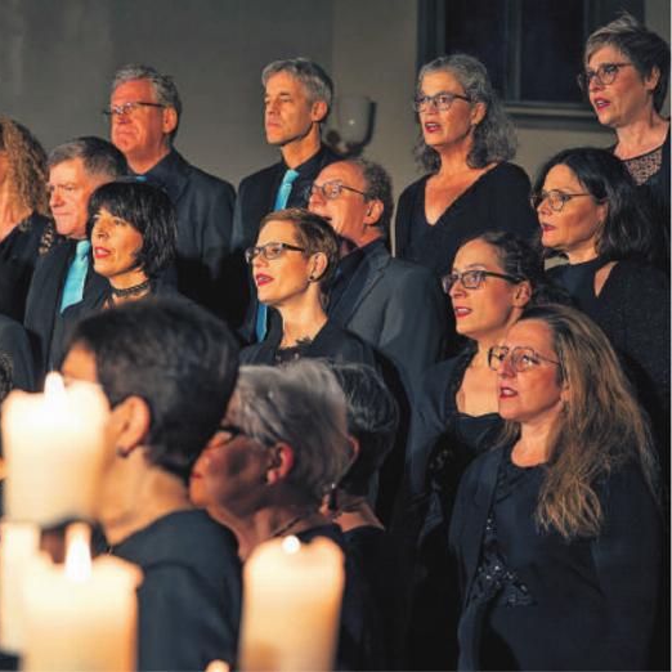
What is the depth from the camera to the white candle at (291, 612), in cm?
285.5
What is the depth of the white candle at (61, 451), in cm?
274.6
